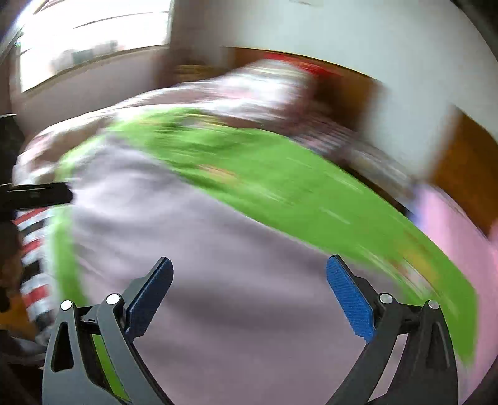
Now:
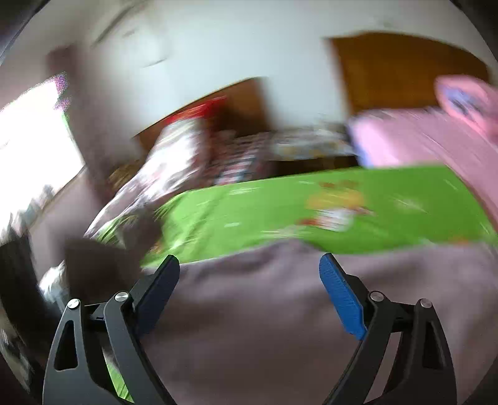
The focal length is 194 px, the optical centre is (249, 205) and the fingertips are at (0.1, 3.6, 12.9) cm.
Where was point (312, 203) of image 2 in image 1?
[400, 247]
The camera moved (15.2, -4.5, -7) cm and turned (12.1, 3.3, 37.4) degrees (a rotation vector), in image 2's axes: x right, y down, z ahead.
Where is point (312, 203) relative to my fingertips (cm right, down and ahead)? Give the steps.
Match in image 1: (400, 247)
Lens distortion: too large to triangulate
Depth by eye ≈ 33.8 cm
Right of the camera ≈ 11.5 cm
Down from the camera ≈ -0.4 cm
From the fingertips = (right, down, depth) − fingertips = (11.5, -0.4, 33.8) − (0.1, 3.6, 12.9) = (11.4, -4.0, 20.9) cm
Would the fingertips close on that exact spot? no
